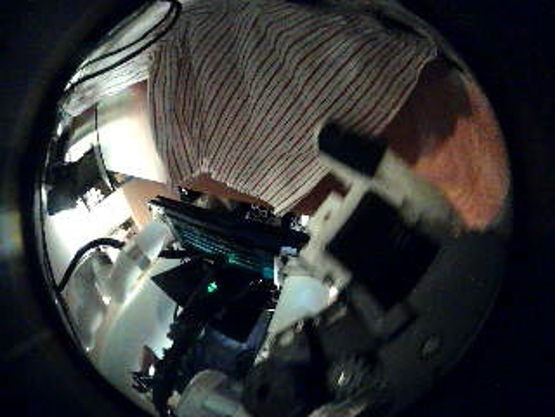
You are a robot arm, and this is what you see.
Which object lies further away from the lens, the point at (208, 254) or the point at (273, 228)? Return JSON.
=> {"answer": "point at (208, 254)"}
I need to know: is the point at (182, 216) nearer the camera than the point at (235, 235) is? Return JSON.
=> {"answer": false}
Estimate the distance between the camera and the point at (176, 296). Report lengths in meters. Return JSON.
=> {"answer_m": 0.266}
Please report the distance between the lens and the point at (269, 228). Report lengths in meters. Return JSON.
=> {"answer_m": 0.247}
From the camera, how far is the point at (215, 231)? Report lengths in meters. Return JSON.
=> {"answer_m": 0.265}
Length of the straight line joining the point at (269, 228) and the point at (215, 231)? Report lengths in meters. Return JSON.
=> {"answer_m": 0.119}
